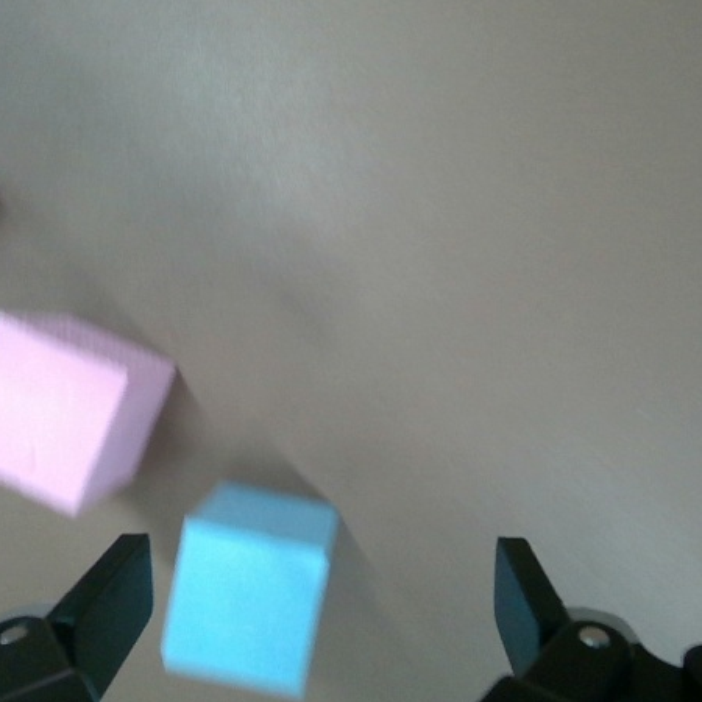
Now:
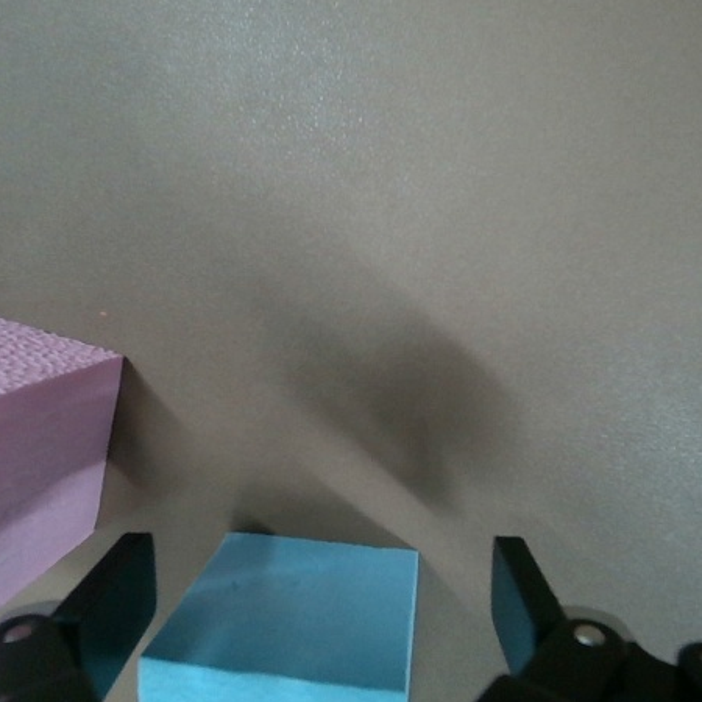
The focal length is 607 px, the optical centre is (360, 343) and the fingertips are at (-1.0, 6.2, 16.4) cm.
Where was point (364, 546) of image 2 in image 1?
[300, 497]
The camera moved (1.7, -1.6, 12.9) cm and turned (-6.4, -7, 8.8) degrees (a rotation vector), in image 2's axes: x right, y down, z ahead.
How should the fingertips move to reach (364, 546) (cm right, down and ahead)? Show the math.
Match in image 1: (300, 497)
Lens distortion: small
With the camera's turn undone = (300, 497) rotated by (6.4, 7, -8.8) degrees = (393, 428)
Disparity in y = 428 - 546 = -118 px
Pixels from centre = 428 - 343 = 85 px
Depth = (focal length * move down - pixels from centre * move ahead) / disparity = (607 * (-1.6) - 85 * 12.9) / (-118) = (-971.2 - 1096.5) / (-118) = -2067.7 / (-118) = 17.5 cm
Right of the camera = (x - centre x) * depth / focal length = (364 - 360) * 17.5 / 607 = 0.1 cm
Down from the camera = (y - centre y) * depth / focal length = (546 - 343) * 17.5 / 607 = 5.9 cm
Offset = (right, down, depth) - fingertips = (0.1, 5.9, 17.5) - (-1.0, 6.2, 16.4) = (1.1, -0.3, 1.1) cm
Between the fingers? maybe
